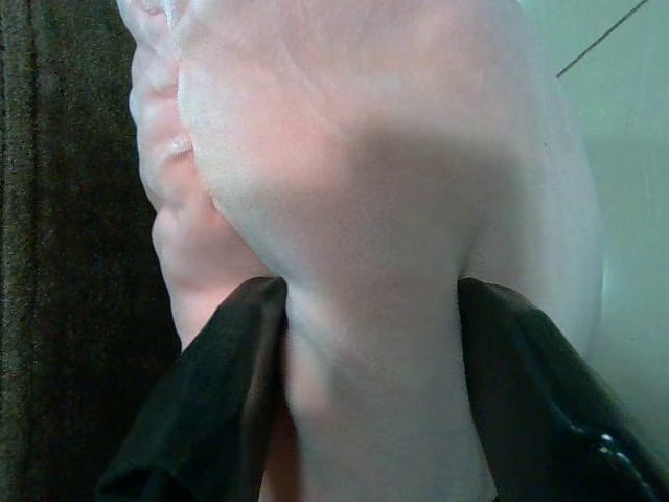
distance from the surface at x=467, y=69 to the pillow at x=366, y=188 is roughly 4.5 cm
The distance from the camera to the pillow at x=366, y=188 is 8.7 cm.
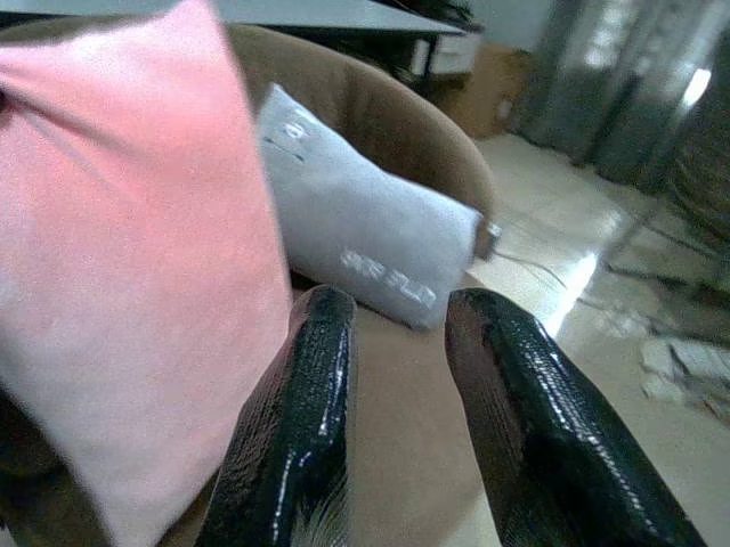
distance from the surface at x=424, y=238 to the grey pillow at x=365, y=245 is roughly 9.0 cm
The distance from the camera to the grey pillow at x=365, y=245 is 66.3 cm.
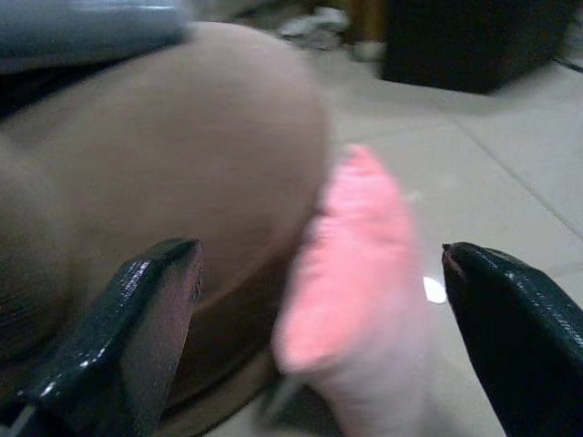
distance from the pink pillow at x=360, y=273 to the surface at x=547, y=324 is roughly 28.5 cm
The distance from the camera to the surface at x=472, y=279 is 8.7 cm.
